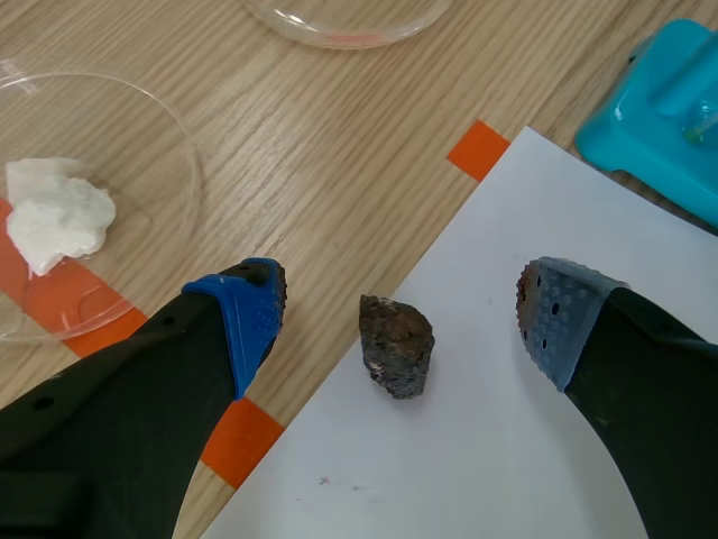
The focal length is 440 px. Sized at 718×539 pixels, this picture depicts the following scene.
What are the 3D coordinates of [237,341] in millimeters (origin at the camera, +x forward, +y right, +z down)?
(97, -28, 14)

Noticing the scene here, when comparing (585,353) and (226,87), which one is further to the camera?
(226,87)

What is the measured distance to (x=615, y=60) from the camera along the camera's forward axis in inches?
6.19

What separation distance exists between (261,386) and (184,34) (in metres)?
0.13

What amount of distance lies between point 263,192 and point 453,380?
0.08 m

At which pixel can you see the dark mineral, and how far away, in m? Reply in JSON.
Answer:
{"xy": [395, 347], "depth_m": 0.107}

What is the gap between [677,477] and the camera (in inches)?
3.06

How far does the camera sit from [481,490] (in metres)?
0.12

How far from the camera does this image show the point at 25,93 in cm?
14.6

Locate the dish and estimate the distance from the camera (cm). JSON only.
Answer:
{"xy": [193, 168], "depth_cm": 14.1}

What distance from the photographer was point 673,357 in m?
0.08

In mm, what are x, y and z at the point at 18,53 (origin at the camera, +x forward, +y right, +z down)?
(150, -118, -77)

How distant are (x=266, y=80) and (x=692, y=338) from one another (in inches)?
5.56

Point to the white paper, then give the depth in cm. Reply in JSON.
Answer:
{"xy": [505, 473], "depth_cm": 12.0}

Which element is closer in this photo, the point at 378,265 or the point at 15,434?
the point at 15,434

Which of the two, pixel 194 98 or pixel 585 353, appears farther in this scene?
pixel 194 98

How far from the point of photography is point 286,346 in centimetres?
12.7

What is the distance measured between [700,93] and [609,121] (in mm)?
23

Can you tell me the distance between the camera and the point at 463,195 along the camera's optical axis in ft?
0.46

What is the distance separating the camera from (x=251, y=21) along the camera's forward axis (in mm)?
157
